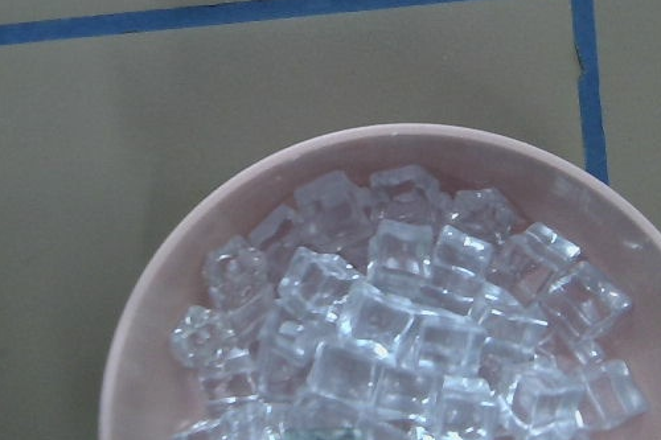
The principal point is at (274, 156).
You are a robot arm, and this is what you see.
Prompt: Relative to the camera, where is the ice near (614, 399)? Axes are x right, y down, z forward; units are centimetres.
Response: [12.7, 9.1, 22.8]

